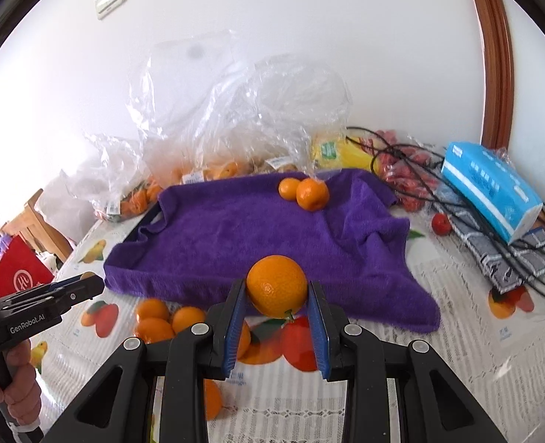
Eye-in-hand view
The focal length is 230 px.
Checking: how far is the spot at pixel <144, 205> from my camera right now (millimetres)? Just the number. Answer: 422
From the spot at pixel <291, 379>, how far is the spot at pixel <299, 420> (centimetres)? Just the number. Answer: 3.6
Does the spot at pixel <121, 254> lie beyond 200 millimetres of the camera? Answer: yes
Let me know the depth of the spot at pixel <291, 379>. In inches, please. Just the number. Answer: 5.7
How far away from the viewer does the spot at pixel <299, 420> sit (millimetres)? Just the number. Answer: 116
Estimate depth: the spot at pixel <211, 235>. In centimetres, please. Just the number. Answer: 30.5
